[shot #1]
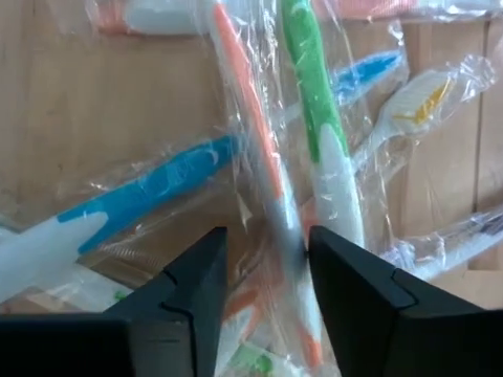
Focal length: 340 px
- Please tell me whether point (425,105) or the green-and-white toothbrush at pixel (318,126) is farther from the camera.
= point (425,105)
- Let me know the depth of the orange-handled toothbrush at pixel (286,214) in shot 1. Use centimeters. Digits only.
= 11
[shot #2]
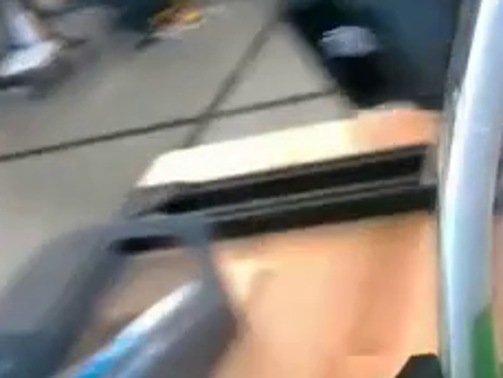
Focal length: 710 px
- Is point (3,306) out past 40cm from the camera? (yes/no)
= Yes
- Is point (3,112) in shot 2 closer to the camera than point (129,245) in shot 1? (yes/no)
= No
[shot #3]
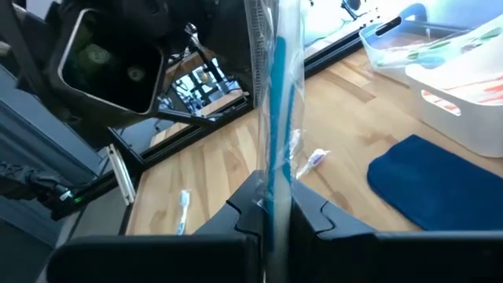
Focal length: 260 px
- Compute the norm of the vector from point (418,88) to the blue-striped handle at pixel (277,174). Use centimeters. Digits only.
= 33
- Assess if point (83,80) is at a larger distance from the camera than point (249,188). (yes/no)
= Yes
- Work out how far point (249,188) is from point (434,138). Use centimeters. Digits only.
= 34
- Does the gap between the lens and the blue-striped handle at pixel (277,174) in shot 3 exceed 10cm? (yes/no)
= No
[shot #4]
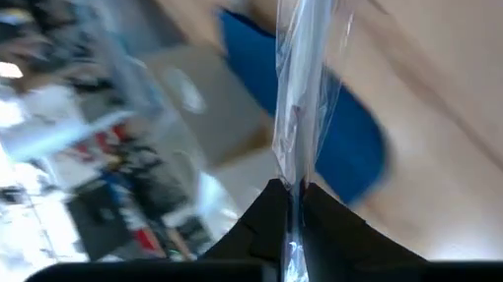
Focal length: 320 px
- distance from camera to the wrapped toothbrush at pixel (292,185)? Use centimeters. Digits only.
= 10
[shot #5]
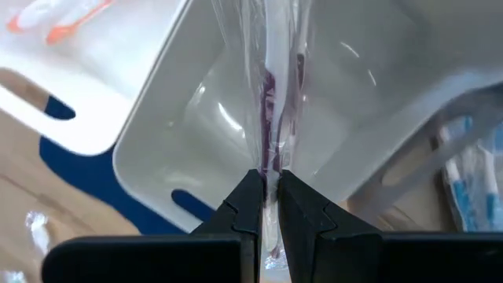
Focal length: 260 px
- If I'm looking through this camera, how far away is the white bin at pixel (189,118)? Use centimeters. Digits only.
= 22
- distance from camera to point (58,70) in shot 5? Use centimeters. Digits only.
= 20
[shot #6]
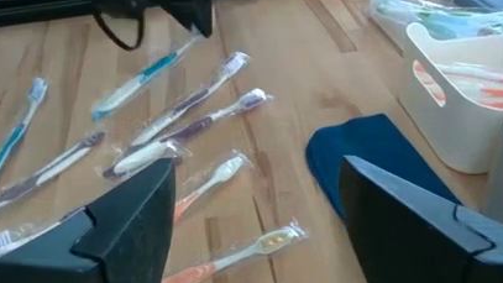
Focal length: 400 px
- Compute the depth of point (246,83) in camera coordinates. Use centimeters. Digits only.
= 47
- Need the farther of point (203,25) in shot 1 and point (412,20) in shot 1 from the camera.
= point (412,20) in shot 1
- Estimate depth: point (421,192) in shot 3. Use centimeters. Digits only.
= 29
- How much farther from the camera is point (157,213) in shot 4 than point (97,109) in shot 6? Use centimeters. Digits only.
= 279
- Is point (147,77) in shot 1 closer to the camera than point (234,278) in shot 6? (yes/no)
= Yes
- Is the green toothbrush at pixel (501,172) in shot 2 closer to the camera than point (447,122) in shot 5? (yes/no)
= Yes
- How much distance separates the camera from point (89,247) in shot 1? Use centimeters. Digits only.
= 10
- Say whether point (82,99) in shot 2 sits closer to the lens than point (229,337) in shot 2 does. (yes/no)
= No
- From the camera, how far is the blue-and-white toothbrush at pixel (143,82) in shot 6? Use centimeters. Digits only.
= 48
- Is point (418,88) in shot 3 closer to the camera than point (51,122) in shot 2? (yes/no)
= Yes
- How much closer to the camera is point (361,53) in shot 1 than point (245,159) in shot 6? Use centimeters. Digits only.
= 25
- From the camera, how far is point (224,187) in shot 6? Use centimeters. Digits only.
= 36
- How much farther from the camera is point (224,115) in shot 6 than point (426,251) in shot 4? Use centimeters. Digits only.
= 21
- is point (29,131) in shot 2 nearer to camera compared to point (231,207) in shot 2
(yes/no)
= No
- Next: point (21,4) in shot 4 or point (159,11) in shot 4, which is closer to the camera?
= point (159,11) in shot 4
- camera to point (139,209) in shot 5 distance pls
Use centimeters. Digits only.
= 26
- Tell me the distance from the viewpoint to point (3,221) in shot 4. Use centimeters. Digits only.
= 343
